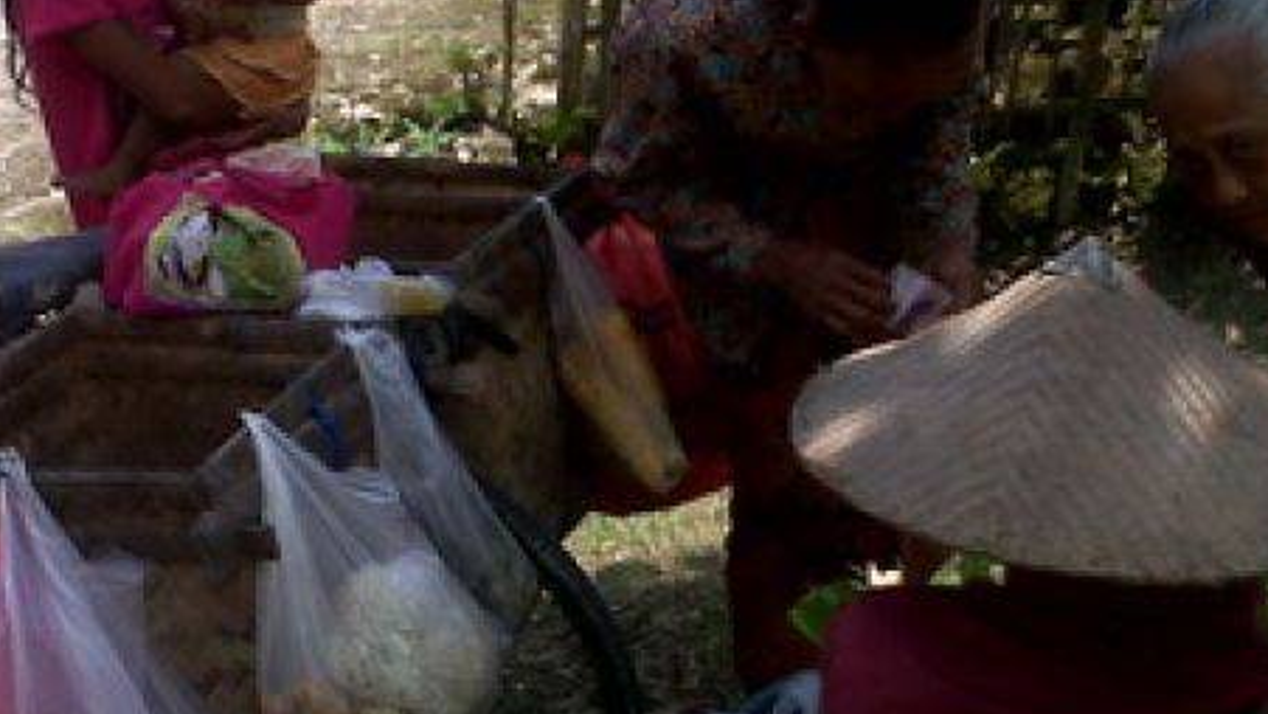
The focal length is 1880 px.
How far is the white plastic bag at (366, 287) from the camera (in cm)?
285.0
